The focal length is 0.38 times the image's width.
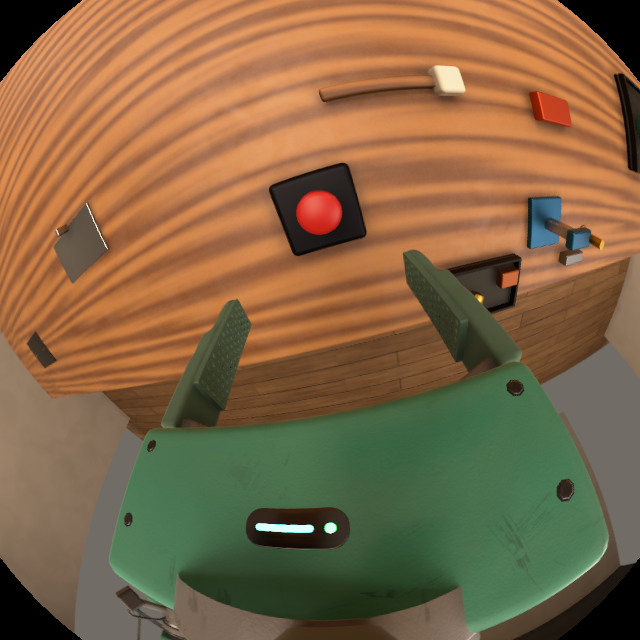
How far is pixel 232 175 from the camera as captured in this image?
0.25 meters

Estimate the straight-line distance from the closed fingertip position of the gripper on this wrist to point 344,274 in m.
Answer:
0.20

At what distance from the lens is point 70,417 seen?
1.33m

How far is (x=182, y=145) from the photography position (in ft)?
0.71

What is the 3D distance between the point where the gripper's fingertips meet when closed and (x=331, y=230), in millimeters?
147

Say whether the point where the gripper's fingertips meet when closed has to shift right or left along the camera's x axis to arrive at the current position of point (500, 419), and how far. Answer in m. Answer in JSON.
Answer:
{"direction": "right", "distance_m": 0.033}

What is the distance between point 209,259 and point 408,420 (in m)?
0.34

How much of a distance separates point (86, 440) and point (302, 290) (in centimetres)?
295.1

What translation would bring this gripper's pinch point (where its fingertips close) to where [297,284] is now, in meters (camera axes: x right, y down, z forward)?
(-0.033, -0.033, 0.199)

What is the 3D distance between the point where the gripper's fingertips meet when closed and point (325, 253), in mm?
186

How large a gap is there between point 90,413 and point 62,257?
2.62m

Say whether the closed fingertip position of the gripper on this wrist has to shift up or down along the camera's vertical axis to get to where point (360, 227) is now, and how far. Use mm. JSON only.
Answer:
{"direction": "up", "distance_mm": 95}

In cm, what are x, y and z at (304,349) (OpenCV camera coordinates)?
(-2.7, 5.2, 41.7)

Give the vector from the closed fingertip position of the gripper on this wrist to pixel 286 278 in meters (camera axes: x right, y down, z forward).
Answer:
(-0.049, -0.041, 0.193)

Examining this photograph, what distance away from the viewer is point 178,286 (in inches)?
13.39

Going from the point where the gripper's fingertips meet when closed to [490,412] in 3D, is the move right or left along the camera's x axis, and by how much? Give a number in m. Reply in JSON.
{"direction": "right", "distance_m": 0.032}

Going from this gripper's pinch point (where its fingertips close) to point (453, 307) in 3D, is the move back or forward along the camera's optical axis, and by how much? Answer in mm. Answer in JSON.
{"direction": "back", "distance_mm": 64}

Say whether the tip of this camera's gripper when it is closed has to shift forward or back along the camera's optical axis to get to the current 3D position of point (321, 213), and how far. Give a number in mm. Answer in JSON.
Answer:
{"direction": "forward", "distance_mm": 105}

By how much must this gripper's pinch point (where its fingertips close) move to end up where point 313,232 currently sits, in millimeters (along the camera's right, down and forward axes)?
(-8, -83, 120)

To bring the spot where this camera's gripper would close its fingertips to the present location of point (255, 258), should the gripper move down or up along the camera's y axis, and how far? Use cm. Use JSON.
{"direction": "up", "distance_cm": 6.7}
